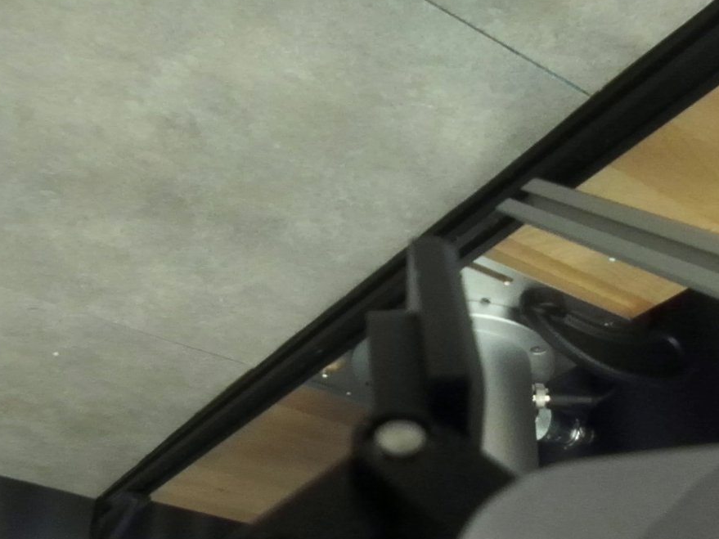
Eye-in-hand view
the spot at pixel <680, 426> to the spot at pixel <703, 261> depth separation - 26 cm
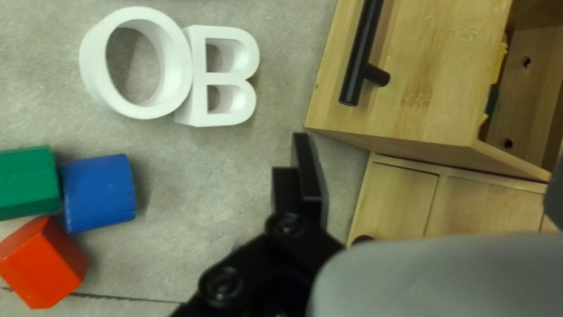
the spot at pixel <551, 224> to the spot at pixel <274, 227> depth separation - 17 cm
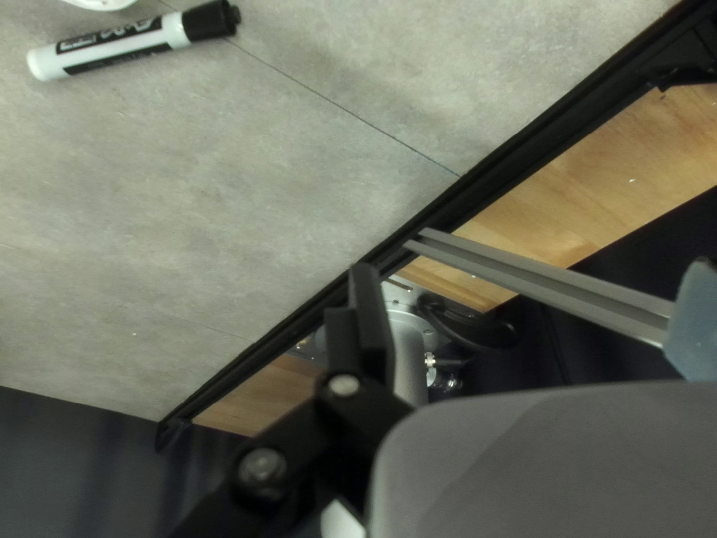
the spot at pixel <603, 209> to the spot at pixel <8, 64> depth separation - 11 cm
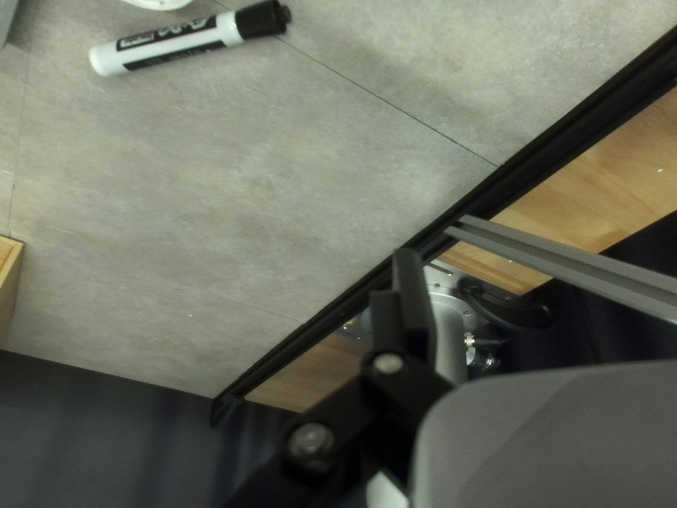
the spot at pixel <153, 311> to the spot at pixel <478, 123> depth separation - 27 cm
